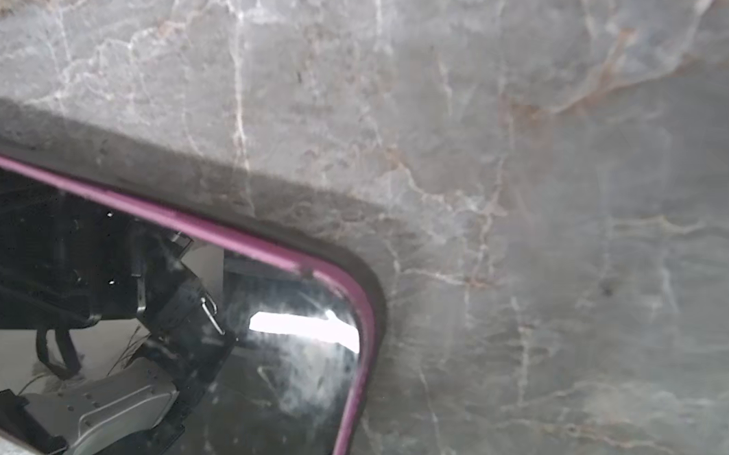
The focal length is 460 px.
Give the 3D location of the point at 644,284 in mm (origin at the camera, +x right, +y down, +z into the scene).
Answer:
(47, 10, 86)

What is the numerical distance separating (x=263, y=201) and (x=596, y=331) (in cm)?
6.7

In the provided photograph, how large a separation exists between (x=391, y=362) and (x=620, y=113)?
57mm

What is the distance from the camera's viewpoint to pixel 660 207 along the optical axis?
84mm

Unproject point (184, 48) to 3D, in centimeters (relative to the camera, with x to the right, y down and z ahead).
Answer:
(-3.7, -3.4, 9.5)

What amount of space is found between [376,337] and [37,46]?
3.82 inches

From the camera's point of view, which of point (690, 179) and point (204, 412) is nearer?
point (690, 179)

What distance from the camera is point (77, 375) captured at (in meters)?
0.109

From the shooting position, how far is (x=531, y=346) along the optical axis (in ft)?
0.301

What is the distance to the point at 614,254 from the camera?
0.086 metres

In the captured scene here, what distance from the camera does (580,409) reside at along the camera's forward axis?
9.2 cm

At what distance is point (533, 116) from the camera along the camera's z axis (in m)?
0.085

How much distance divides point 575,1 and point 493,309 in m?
0.049

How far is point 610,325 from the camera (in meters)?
0.088

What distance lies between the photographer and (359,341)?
9.2 cm

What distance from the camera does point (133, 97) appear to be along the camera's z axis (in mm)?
99

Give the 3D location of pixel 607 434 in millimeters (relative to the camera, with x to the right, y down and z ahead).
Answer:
(46, 37, 92)

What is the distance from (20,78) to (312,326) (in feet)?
0.288

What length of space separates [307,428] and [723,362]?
0.076 meters
